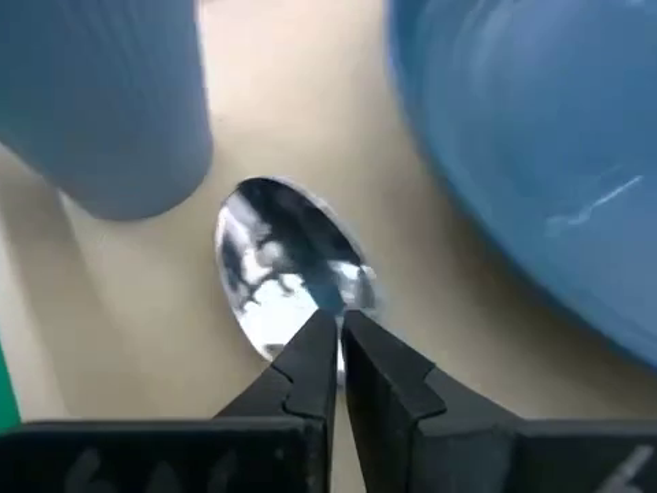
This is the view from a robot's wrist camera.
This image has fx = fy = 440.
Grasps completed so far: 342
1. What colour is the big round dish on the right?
The dish is blue.
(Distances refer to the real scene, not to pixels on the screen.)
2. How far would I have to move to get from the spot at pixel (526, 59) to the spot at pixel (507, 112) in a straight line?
3.2 centimeters
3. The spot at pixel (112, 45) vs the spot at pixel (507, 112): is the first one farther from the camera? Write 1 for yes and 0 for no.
0
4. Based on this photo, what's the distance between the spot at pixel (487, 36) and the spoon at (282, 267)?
14.0 centimeters
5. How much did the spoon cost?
I can't tell the spoon's price from a photo.
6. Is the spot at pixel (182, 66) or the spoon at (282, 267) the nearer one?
the spot at pixel (182, 66)
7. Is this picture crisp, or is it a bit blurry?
A bit blurry
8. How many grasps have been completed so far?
So far, 342 grasps have been completed.
